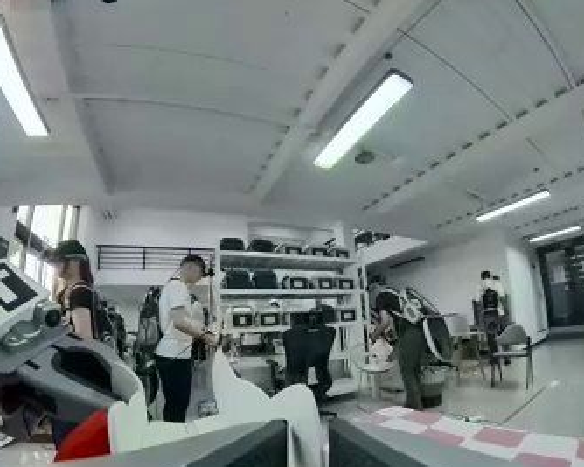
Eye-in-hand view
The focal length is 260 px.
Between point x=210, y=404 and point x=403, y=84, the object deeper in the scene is point x=210, y=404.
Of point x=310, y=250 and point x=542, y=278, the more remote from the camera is point x=542, y=278.
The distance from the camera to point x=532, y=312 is 4.26 metres.
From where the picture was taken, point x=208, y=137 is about 2.72 metres away.
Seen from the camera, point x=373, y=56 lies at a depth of 1.91 metres.
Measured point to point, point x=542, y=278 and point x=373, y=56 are 6.07 metres apart.
